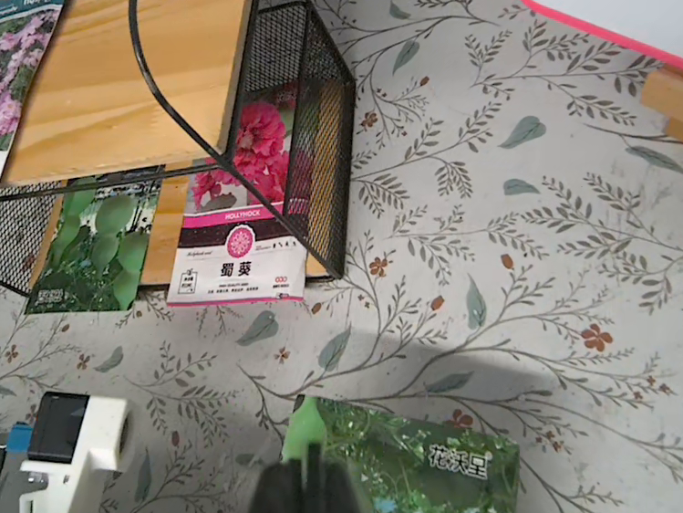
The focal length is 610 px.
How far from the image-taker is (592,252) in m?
0.39

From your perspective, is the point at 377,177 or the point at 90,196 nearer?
the point at 377,177

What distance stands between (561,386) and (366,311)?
12.7cm

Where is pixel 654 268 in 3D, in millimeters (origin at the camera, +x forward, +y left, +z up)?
(370, -180, -4)

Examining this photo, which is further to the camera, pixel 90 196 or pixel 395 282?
pixel 90 196

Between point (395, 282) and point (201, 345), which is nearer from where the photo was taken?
point (395, 282)

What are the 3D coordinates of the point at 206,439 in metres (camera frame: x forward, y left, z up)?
(0.439, 0.094, -0.112)

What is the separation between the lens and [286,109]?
49.0cm

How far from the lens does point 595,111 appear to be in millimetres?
412

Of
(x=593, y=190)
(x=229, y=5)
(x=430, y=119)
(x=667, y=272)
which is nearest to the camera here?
(x=229, y=5)

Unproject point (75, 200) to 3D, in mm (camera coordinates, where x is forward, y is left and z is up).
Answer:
(549, 244, 50)

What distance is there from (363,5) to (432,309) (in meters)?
0.27

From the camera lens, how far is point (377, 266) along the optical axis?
17.17 inches

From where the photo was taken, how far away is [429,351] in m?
0.40

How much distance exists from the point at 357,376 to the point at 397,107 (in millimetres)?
192

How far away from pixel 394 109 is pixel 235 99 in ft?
0.61

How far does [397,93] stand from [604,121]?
6.00 inches

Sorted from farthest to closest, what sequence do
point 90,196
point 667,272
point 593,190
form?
point 90,196 → point 593,190 → point 667,272

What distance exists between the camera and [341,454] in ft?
0.98

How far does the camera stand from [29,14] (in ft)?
1.31

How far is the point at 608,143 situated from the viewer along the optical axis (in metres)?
0.40

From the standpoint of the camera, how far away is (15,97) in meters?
0.37

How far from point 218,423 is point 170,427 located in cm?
3.9
